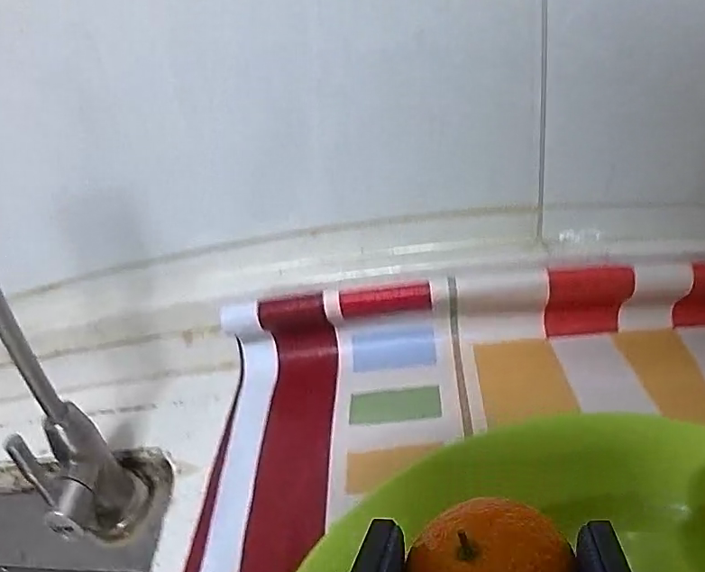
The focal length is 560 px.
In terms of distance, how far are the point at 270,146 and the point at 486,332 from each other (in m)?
0.138

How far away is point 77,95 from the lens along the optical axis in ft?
0.775

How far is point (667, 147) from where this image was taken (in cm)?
23.1

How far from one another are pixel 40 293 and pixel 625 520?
321 millimetres

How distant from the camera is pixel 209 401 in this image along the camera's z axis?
272 millimetres

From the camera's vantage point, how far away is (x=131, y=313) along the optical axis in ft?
0.933

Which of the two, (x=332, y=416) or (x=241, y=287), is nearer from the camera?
(x=332, y=416)

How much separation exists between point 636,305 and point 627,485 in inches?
4.54

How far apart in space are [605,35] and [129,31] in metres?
0.208

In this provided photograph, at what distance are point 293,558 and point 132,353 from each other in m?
0.161

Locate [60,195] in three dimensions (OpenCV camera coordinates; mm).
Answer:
(-156, -53, 263)

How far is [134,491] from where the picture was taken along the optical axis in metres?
0.240

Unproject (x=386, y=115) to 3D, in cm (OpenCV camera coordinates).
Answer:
(1.2, -7.6, 23.9)

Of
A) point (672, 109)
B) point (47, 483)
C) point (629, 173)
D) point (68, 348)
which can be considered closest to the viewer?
point (47, 483)

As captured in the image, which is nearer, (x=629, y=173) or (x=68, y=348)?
(x=629, y=173)

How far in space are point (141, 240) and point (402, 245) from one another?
135mm

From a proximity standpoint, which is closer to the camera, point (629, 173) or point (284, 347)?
point (629, 173)

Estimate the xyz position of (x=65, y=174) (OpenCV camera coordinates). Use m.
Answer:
(-0.151, -0.063, 0.257)

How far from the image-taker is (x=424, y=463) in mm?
186

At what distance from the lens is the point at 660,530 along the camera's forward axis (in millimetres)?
153

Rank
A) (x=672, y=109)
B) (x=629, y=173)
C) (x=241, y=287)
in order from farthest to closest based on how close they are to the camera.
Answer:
(x=241, y=287) → (x=629, y=173) → (x=672, y=109)

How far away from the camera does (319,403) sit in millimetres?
254

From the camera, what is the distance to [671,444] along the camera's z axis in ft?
0.565
